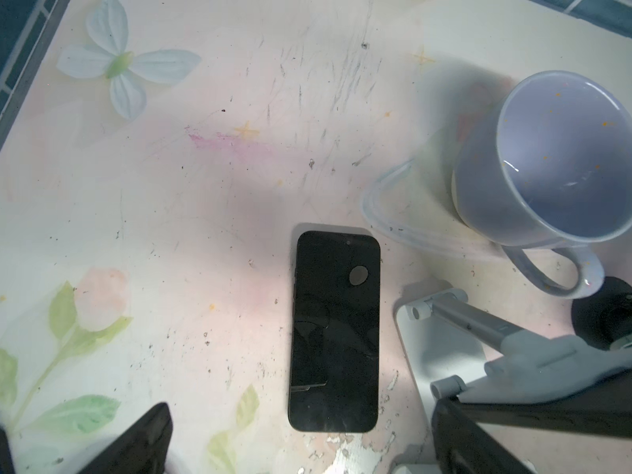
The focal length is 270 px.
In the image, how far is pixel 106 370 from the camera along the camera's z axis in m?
0.186

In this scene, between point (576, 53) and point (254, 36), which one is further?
point (576, 53)

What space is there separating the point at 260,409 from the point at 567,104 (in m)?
0.324

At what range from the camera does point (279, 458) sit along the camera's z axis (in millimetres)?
192

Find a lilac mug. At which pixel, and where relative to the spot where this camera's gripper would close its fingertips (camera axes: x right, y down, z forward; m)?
[555,164], offset (0.214, -0.116, 0.161)

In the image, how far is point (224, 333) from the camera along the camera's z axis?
0.206 m

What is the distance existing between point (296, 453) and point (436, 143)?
11.36 inches

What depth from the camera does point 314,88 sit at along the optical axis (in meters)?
0.270

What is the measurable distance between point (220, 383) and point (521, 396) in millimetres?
189

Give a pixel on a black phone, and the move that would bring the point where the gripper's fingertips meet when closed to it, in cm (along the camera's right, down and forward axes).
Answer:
[334,328], offset (2.1, 1.3, 12.7)

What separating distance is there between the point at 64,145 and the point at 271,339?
0.764ft

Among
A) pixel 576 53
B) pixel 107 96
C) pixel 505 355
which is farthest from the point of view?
pixel 576 53

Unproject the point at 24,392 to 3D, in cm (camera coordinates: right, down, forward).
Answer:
(-21.5, 10.6, 17.4)

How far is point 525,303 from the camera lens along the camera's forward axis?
25.6cm

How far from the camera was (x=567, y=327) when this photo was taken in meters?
0.258

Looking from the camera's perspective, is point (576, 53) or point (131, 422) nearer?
point (131, 422)

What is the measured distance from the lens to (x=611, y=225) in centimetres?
19.8

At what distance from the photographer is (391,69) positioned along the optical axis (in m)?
0.289

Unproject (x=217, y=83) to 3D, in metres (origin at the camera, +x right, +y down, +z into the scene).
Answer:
(-0.094, -0.132, 0.254)
